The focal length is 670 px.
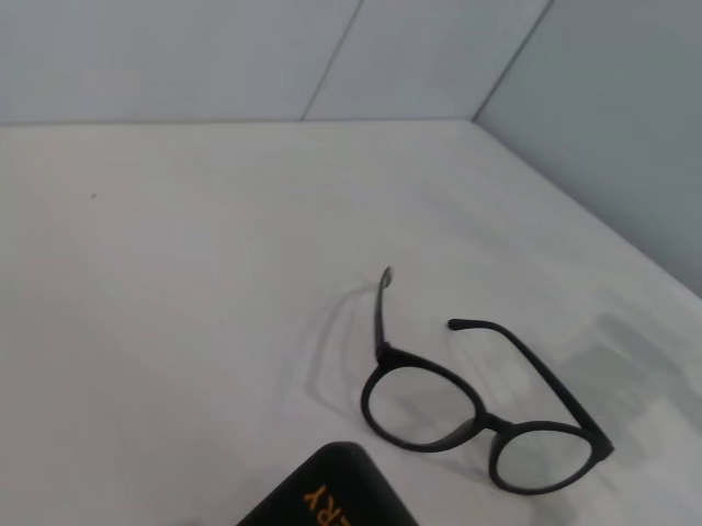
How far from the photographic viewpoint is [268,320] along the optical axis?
0.391 meters

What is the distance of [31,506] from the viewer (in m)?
0.247

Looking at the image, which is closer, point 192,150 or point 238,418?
point 238,418

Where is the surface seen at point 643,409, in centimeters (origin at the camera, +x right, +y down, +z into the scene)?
(23.2, 11.1, 52.3)

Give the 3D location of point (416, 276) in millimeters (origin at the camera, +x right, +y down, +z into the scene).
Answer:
(56, 8, 513)

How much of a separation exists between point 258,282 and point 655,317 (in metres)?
0.457

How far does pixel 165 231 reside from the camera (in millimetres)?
409

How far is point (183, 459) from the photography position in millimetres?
293

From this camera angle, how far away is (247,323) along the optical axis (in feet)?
1.248

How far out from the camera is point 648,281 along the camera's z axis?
76.0 centimetres

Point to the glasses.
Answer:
(482, 419)

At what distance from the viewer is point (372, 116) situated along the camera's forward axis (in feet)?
2.383

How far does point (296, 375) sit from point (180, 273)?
0.297ft

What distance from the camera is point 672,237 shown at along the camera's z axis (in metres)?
0.817

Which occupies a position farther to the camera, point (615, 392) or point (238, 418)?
point (615, 392)

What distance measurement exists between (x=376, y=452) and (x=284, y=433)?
0.173ft

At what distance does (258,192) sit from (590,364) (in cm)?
29.6

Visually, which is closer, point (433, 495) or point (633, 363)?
point (433, 495)
